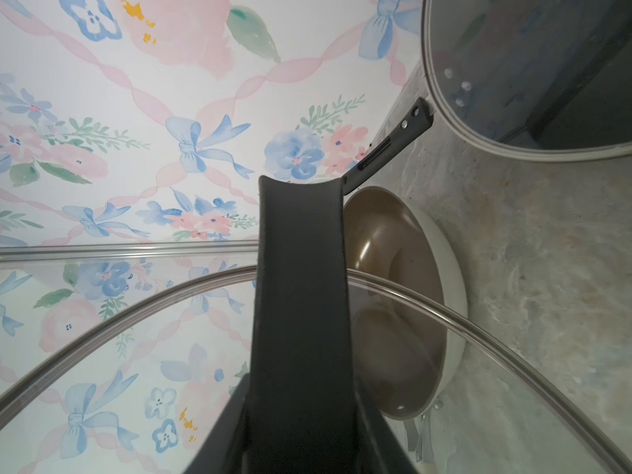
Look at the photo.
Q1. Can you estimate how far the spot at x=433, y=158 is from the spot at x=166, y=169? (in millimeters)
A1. 528 mm

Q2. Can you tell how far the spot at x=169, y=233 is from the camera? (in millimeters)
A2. 765 mm

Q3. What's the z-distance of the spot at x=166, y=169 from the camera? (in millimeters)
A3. 565 mm

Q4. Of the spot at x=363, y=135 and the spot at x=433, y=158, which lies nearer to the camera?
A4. The spot at x=433, y=158

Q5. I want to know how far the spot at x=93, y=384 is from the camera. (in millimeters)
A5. 646 mm

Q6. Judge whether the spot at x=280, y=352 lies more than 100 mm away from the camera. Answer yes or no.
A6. No

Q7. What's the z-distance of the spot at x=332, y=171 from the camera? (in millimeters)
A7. 646 mm

